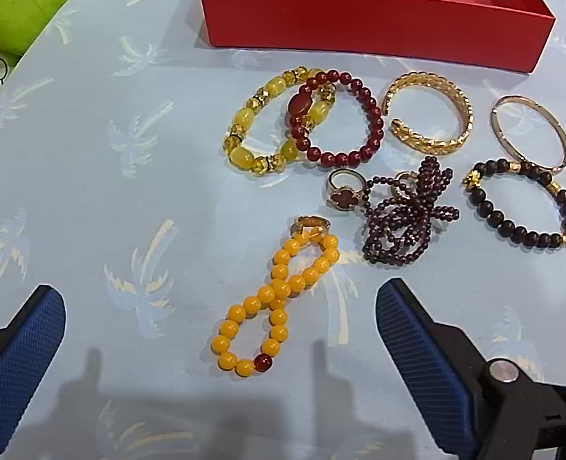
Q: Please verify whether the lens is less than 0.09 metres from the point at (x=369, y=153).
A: Nope.
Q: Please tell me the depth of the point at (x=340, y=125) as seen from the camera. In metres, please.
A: About 0.235 metres.
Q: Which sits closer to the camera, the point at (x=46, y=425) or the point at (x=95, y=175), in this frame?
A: The point at (x=46, y=425).
